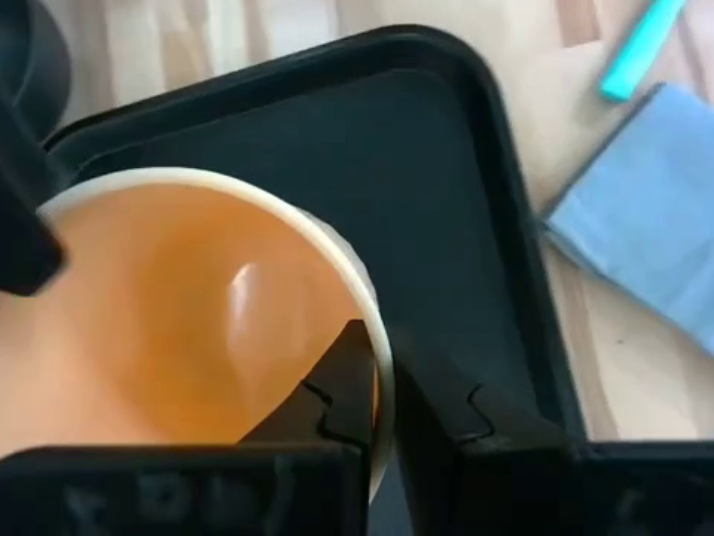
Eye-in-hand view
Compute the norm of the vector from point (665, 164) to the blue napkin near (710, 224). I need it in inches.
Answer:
approx 1.7 in
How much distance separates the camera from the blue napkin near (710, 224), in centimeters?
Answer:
The depth is 28.6 cm.
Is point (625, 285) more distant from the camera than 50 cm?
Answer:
no
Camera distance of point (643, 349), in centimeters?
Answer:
Point (643, 349) sits about 29.6 cm away.
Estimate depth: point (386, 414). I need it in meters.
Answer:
Looks like 0.091 m.
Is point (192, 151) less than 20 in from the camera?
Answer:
yes
